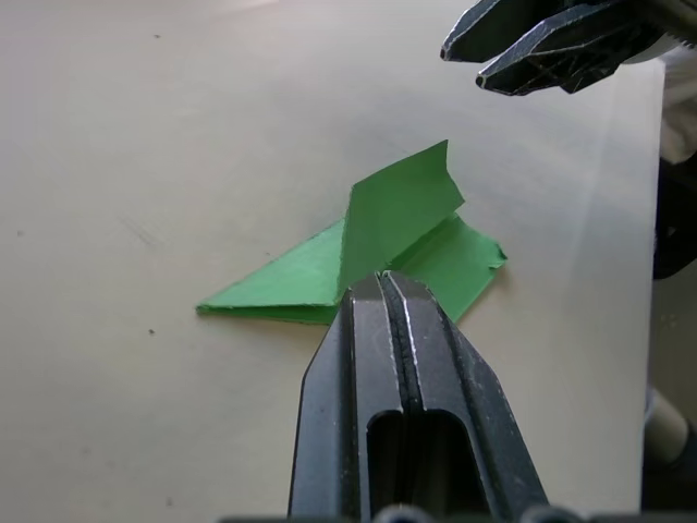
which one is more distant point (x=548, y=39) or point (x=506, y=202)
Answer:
point (x=506, y=202)
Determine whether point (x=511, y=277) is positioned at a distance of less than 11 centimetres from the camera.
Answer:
no
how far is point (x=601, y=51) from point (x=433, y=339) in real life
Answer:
16 centimetres
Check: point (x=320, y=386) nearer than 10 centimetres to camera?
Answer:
yes
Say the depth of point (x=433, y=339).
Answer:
7 centimetres
